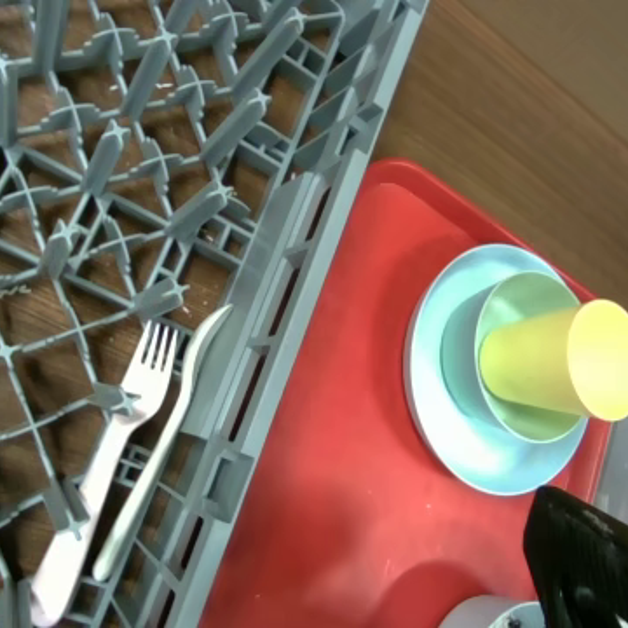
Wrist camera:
[request] If I poke the yellow cup @ (562,360) on its right side, will it slide toward the centre of the photo?
[reply] yes
[request] Which side of the white plastic fork @ (147,377), right or left from the camera's view, can a gripper come in from sideways with no risk of bumping the yellow cup @ (562,360)?
[reply] left
[request] Pulling the white plastic fork @ (147,377) toward the side edge of the photo it's closest to: left or right?
[reply] left
[request] From the middle of the image, which direction, left or right, should a sideways sweep go so that it reaches the border having never met the pale blue plate @ (505,464)?
[reply] left
